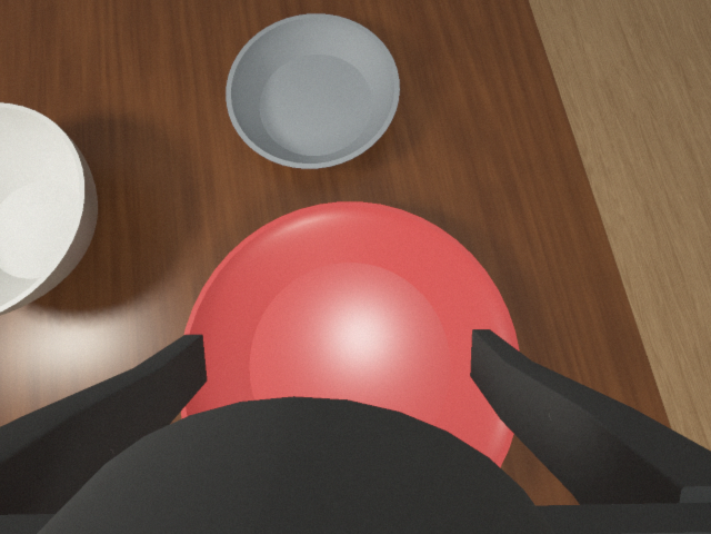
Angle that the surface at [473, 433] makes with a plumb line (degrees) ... 62
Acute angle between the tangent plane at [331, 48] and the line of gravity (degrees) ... 47
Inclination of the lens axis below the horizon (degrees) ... 79
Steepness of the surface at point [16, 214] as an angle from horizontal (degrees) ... 0
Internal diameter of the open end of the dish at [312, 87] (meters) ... 0.131
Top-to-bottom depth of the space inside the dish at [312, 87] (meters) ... 0.019
